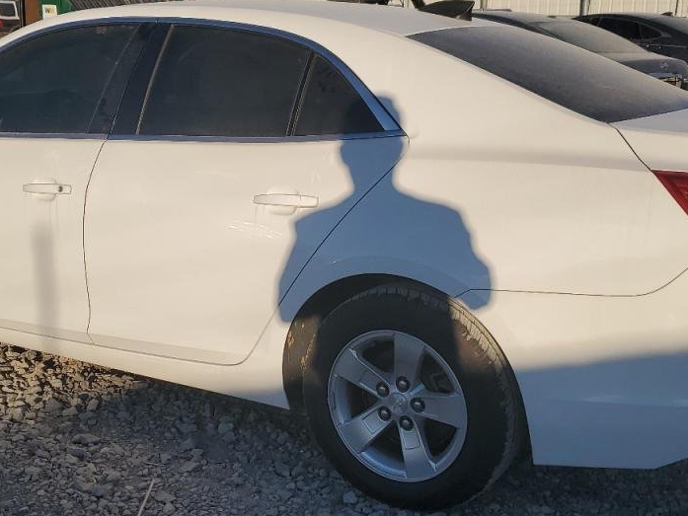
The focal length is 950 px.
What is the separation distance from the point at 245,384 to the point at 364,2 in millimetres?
1923

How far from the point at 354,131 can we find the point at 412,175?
285 millimetres

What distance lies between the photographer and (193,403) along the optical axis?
408 cm

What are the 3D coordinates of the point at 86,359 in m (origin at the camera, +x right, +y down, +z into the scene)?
(-1.04, 0.41, 3.82)

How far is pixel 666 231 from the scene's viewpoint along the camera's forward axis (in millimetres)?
2699

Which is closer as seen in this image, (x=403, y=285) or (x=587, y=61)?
(x=403, y=285)

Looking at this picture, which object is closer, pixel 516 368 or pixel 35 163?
pixel 516 368

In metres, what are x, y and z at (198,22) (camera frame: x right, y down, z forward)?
(-0.55, -0.90, 3.61)

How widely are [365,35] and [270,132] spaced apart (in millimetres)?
469

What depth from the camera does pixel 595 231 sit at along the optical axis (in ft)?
9.03

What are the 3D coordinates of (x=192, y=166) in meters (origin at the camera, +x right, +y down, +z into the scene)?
(-0.54, -0.33, 3.37)

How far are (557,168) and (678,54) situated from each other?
45.2 ft

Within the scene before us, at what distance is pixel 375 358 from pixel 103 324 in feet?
3.68

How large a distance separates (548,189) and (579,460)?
83cm

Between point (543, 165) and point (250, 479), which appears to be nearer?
point (543, 165)

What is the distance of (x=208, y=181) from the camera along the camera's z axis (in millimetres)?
3325

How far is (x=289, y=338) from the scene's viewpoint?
129 inches

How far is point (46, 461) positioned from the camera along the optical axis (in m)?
3.58

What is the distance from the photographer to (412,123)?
3.08 m

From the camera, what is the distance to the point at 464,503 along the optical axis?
316 cm

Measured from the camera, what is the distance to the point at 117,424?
390 centimetres
